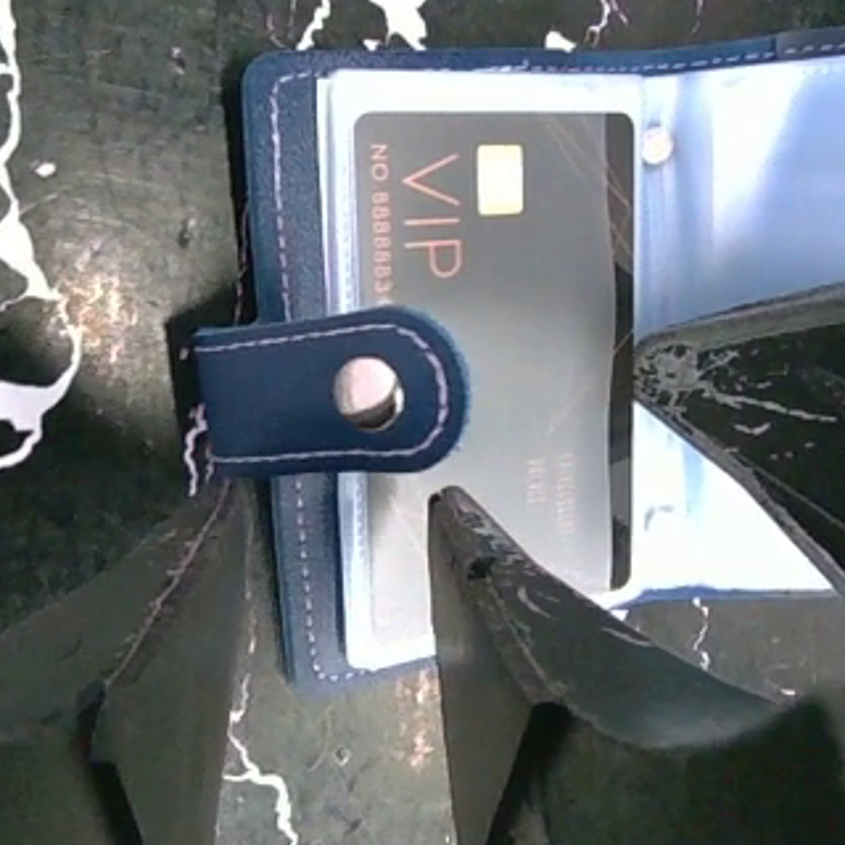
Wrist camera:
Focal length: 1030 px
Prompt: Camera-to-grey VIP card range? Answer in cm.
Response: 16.8

